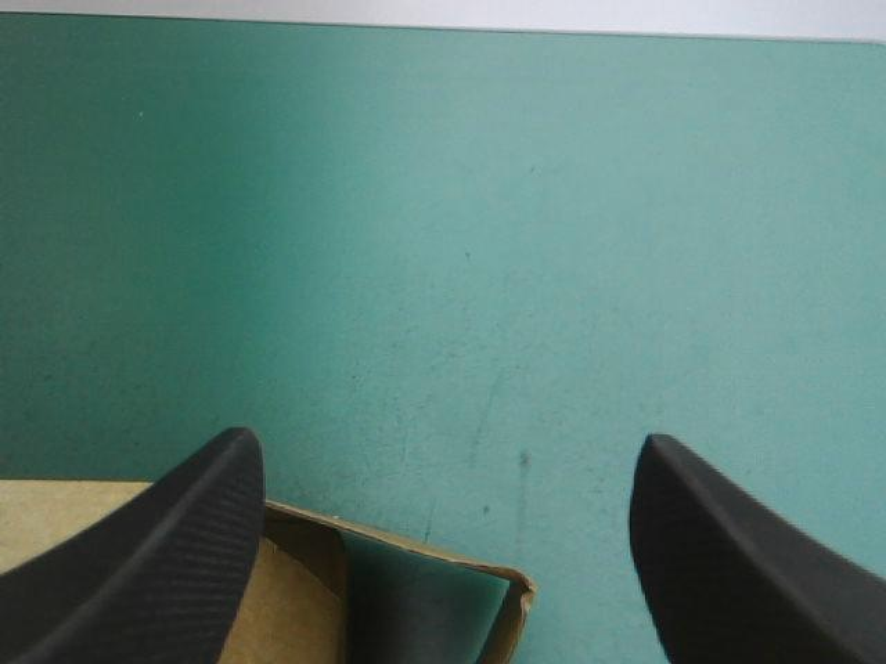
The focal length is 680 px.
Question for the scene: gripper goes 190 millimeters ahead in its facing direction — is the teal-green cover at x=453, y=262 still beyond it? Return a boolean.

true

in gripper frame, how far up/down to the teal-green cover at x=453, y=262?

70 millimeters down

